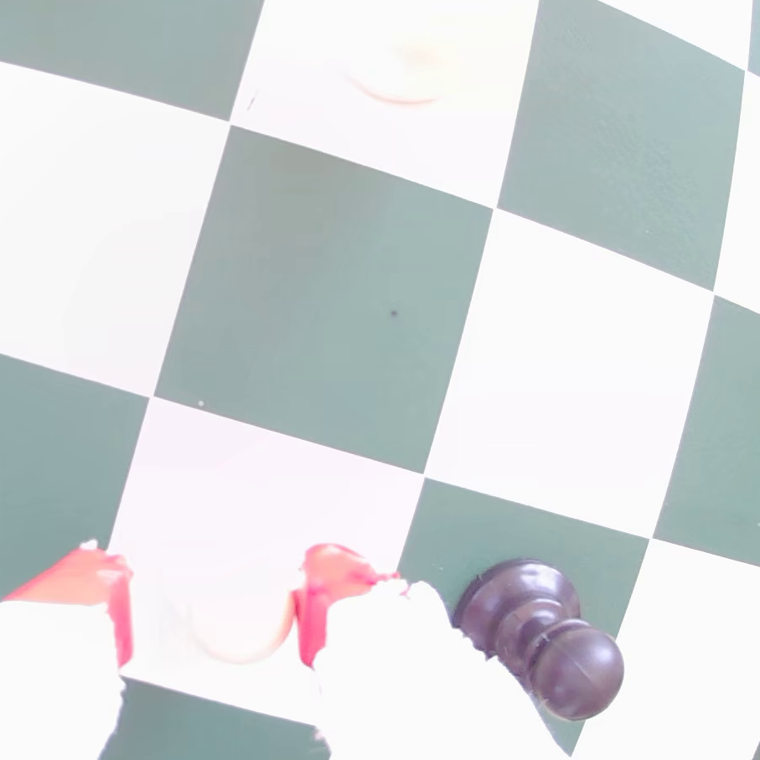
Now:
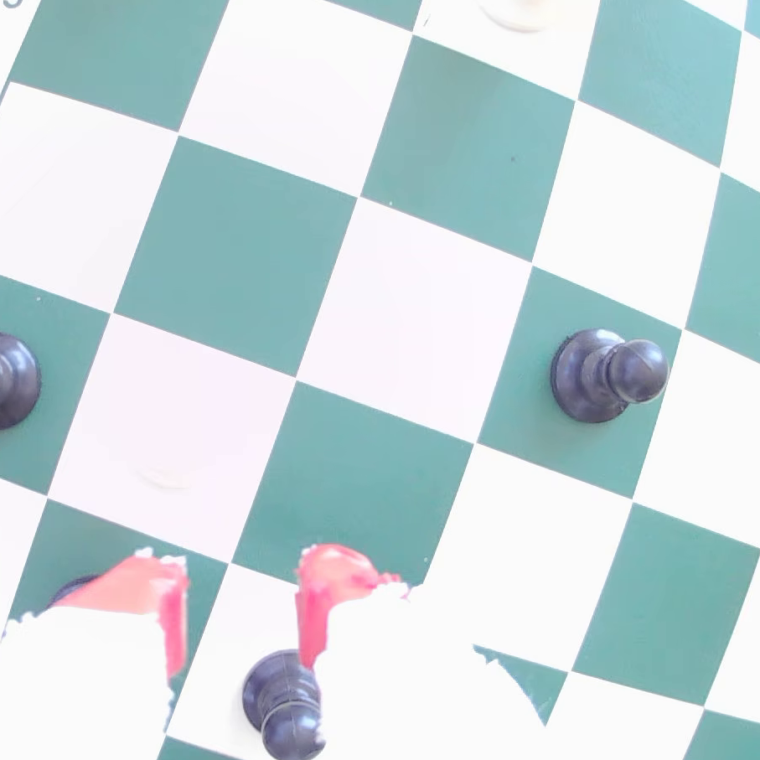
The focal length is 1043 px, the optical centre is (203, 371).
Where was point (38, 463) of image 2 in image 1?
out of view
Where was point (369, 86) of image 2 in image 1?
[163, 217]
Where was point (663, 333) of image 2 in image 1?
[618, 547]
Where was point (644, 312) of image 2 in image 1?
[592, 522]
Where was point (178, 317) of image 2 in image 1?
out of view
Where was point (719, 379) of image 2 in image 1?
[695, 596]
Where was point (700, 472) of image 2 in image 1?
[659, 720]
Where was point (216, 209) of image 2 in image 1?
out of view
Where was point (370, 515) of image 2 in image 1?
out of view
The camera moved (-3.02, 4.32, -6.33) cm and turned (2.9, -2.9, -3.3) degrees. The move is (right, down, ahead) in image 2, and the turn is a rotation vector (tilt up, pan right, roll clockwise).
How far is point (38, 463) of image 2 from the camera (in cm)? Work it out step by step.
In image 1: out of view, so can't triangulate
Depth ~ 19.5 cm
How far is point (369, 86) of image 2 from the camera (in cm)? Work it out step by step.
In image 1: (163, 217)
Lens distortion: too large to triangulate
Depth ~ 19.6 cm
